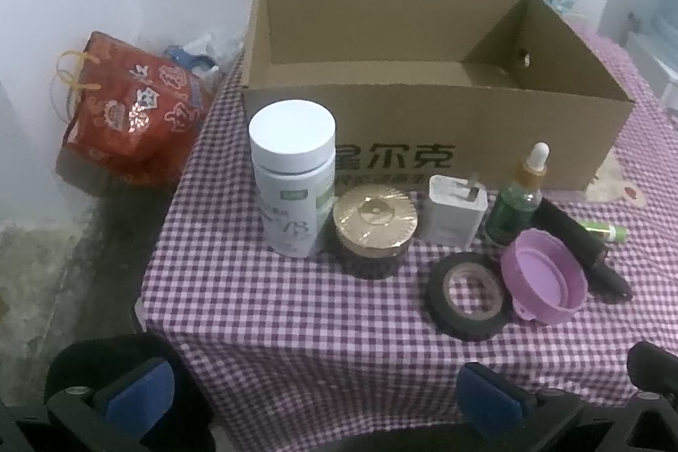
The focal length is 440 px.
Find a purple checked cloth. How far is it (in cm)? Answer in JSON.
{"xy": [305, 355], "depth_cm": 27.2}
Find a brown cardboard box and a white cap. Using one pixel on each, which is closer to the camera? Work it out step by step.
Brown cardboard box: at (394, 68), depth: about 44.0 cm
White cap: at (292, 134), depth: about 23.4 cm
Depths: 23.4 < 44.0
Closer: white cap
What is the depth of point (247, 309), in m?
0.284
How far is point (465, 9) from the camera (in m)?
0.392
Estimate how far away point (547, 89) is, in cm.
37.2
